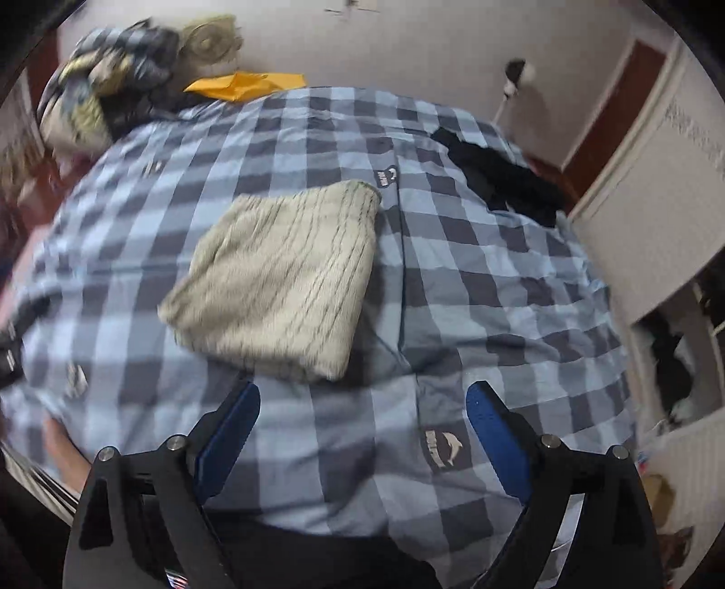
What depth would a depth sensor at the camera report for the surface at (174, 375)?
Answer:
Roughly 0.304 metres.
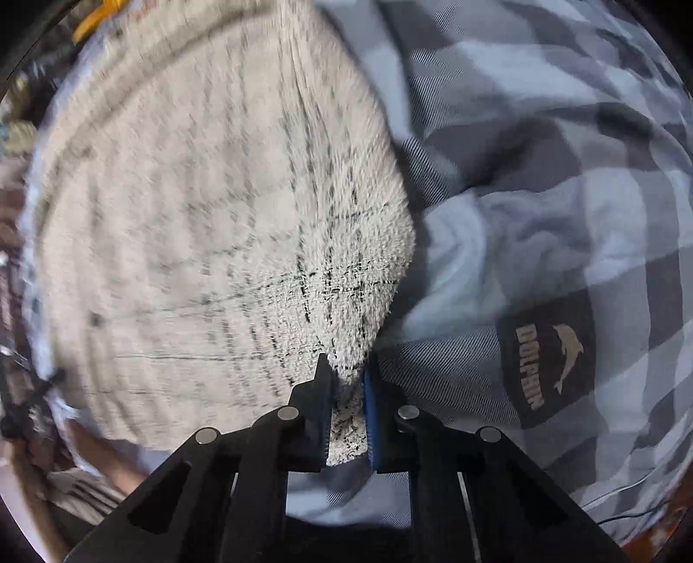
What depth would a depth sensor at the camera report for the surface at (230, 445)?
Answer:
Roughly 0.066 metres.
